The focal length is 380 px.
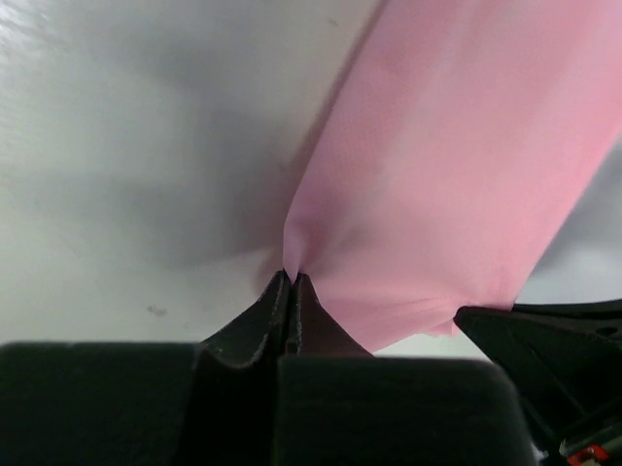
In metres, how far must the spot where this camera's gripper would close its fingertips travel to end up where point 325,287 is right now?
0.030

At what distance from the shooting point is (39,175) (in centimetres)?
10.9

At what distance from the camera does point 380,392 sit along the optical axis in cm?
3.1

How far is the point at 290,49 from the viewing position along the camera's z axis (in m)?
0.113

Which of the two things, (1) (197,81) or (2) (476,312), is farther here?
(2) (476,312)

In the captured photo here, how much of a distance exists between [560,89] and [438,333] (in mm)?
148

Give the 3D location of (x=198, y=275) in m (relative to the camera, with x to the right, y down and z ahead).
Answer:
(-0.046, 0.016, 0.157)

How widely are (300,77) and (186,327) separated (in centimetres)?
12.1

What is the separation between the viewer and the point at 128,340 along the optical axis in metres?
0.166

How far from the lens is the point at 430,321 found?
22.4cm

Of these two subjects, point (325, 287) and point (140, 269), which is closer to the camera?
point (140, 269)

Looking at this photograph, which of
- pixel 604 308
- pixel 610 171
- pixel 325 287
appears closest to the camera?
pixel 325 287

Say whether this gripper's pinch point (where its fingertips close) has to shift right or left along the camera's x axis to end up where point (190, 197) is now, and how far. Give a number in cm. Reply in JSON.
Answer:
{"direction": "left", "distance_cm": 3.6}

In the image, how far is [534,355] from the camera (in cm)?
20.4

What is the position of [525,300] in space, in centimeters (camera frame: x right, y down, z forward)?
(17.6, 5.3, 30.8)

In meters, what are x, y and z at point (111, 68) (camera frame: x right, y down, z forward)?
(-0.052, -0.044, 0.099)

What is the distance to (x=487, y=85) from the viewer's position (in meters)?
0.145

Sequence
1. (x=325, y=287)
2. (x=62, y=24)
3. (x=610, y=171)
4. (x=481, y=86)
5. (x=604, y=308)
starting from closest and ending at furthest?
(x=62, y=24) → (x=481, y=86) → (x=325, y=287) → (x=604, y=308) → (x=610, y=171)

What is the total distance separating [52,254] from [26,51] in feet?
0.213

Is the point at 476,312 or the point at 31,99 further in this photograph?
the point at 476,312

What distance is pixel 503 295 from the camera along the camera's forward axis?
22.1cm

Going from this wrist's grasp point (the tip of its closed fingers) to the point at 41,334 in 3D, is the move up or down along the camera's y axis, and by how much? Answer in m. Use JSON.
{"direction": "down", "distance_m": 0.021}

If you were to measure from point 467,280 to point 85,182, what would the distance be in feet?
0.617

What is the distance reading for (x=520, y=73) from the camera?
5.79 inches

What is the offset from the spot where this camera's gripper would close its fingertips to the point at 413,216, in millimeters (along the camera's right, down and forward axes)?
(52, -26, 20)

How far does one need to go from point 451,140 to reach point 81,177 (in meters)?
0.134

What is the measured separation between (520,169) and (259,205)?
0.125 m
